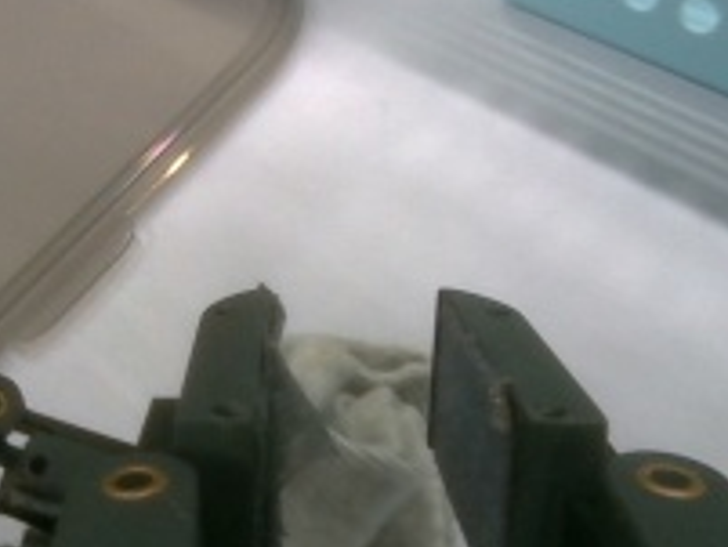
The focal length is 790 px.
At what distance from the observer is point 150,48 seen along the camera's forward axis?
0.25 metres

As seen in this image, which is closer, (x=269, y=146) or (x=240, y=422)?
(x=240, y=422)

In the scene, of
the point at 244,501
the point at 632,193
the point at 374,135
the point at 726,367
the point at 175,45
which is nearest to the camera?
the point at 244,501

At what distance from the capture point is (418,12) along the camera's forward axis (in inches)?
9.33

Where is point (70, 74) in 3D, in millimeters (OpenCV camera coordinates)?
(-95, -64, 247)

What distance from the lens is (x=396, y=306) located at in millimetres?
188

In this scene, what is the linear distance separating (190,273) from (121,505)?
142 mm

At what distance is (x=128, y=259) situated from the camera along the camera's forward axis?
0.21 m

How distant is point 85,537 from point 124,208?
16.7 cm

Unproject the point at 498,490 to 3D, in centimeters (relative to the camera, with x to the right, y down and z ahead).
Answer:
(1.3, 2.1, 7.7)

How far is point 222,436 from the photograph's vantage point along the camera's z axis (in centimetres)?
7.1

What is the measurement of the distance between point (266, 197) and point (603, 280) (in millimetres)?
87

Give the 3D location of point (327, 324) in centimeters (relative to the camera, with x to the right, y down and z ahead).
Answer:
(-0.9, 1.2, 18.7)

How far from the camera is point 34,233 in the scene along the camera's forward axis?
0.21 metres

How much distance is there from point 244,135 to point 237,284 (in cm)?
4.9

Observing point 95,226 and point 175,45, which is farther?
point 175,45

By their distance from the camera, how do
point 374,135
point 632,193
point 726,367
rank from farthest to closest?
point 374,135 > point 632,193 > point 726,367

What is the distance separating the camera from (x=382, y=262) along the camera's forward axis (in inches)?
7.66

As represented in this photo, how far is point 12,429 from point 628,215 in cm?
14.3

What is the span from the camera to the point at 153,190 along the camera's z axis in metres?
0.22

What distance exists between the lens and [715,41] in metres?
0.19

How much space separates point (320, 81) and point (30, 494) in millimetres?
152

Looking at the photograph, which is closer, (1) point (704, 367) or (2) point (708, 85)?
(1) point (704, 367)
